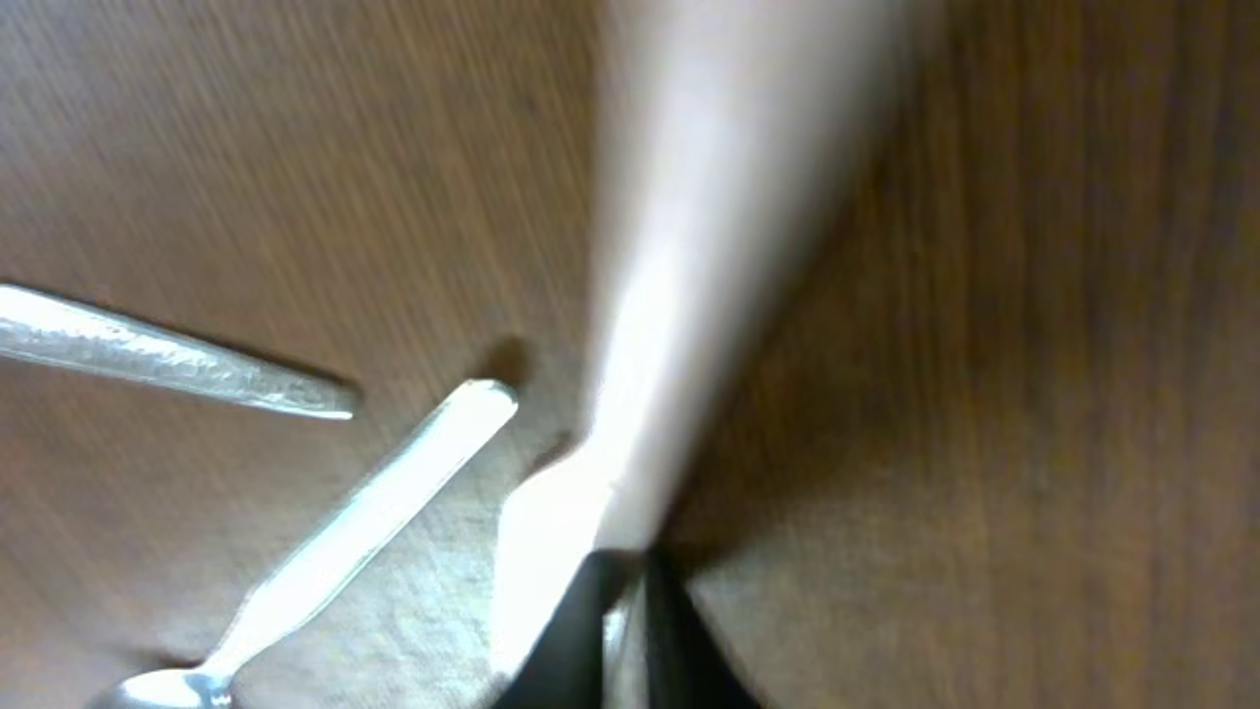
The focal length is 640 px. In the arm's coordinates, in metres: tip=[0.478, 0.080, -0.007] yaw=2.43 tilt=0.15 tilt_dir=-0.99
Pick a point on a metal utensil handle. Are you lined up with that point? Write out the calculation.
Metal utensil handle: pixel (290, 597)
Where the gripper would land: (630, 566)
Offset right in the image ≈ -0.063 m
Offset up in the image ≈ -0.017 m
Image right, in the arm's axes = (cos(yaw), sin(yaw)) = (cos(2.43), sin(2.43)) = (-0.757, 0.653)
Image up, in the arm's axes = (-sin(yaw), cos(yaw)) = (-0.653, -0.757)
Move = offset right × image right + offset up × image up = -0.063 × (-0.757, 0.653) + (-0.017) × (-0.653, -0.757) = (0.059, -0.028) m
Target = tip + move = (0.478, 0.080) + (0.059, -0.028) = (0.537, 0.052) m
Distance to move = √(0.059² + (-0.028)²) = 0.065 m
Lined up (within 0.02 m)? 0.065 ≥ 0.02, so no
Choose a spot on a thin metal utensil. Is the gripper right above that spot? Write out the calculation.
Thin metal utensil: pixel (60, 333)
Where the gripper would land: (630, 566)
Offset right in the image ≈ -0.090 m
Offset up in the image ≈ 0.032 m
Image right, in the arm's axes = (cos(yaw), sin(yaw)) = (cos(2.43), sin(2.43)) = (-0.757, 0.653)
Image up, in the arm's axes = (-sin(yaw), cos(yaw)) = (-0.653, -0.757)
Move = offset right × image right + offset up × image up = -0.090 × (-0.757, 0.653) + 0.032 × (-0.653, -0.757) = (0.047, -0.083) m
Target = tip + move = (0.478, 0.080) + (0.047, -0.083) = (0.525, -0.003) m
Distance to move = √(0.047² + (-0.083)²) = 0.095 m
Lined up (within 0.02 m)? 0.095 ≥ 0.02, so no
